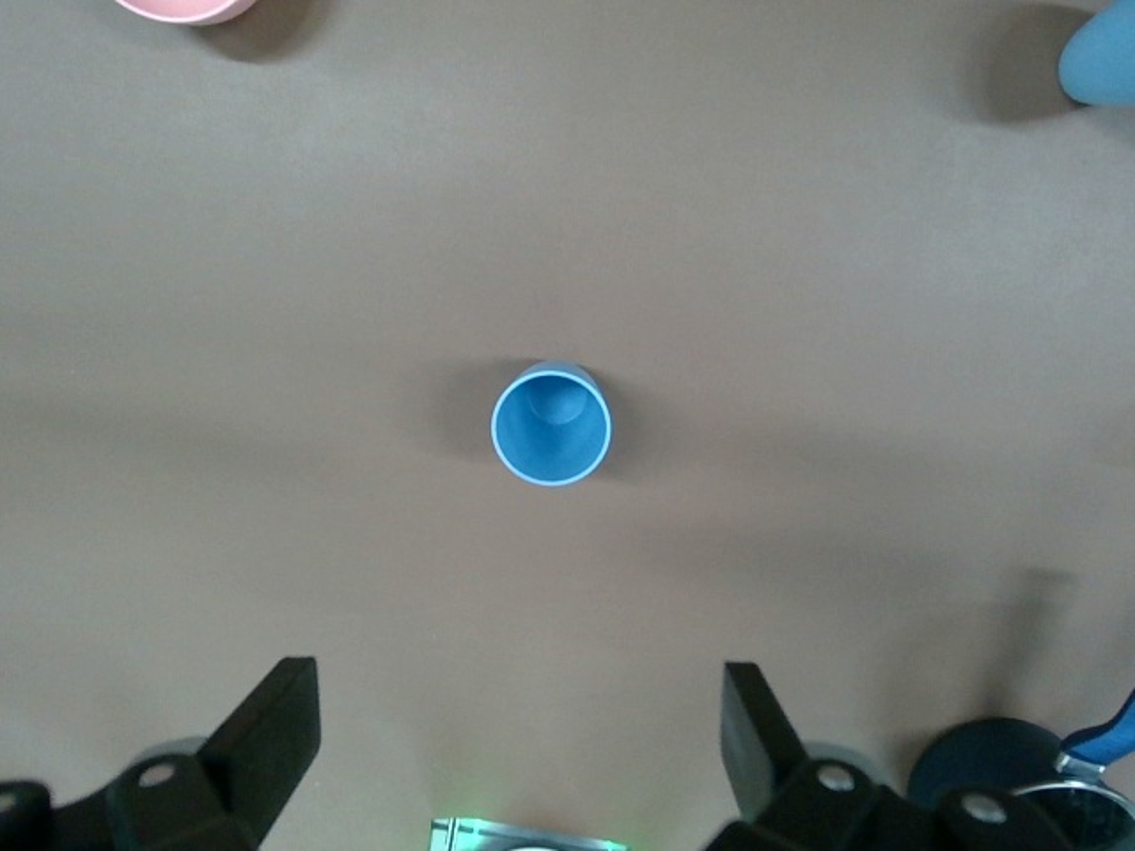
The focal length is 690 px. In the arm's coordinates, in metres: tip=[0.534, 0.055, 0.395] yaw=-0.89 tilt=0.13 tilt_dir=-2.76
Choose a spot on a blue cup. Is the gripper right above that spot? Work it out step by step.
Blue cup: pixel (554, 415)
Where the gripper would land: (571, 387)
Gap right in the image ≈ -0.014 m
Gap up in the image ≈ -0.023 m
Image right, in the arm's axes = (cos(yaw), sin(yaw)) = (cos(-0.89), sin(-0.89)) = (0.629, -0.777)
Image up, in the arm's axes = (-sin(yaw), cos(yaw)) = (0.777, 0.629)
Move = gap right × image right + gap up × image up = -0.014 × (0.629, -0.777) + (-0.023) × (0.777, 0.629) = (-0.027, -0.004) m
Target = tip + move = (0.534, 0.055) + (-0.027, -0.004) = (0.507, 0.051) m
Distance to move = √((-0.027)² + (-0.004)²) = 0.027 m
Lined up (within 0.02 m)? 0.027 ≥ 0.02, so no
